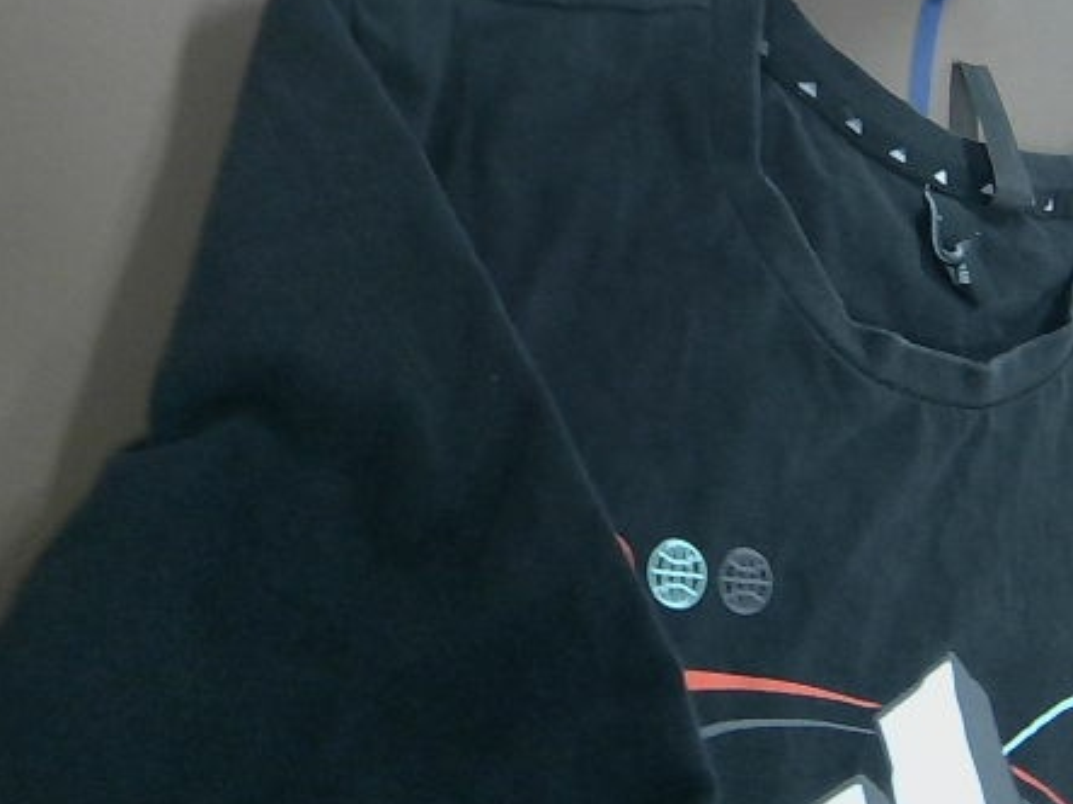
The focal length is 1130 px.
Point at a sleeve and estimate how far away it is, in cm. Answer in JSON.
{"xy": [333, 642], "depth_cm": 24.0}
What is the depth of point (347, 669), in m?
0.240
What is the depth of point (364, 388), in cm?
24.8
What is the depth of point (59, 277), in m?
0.232
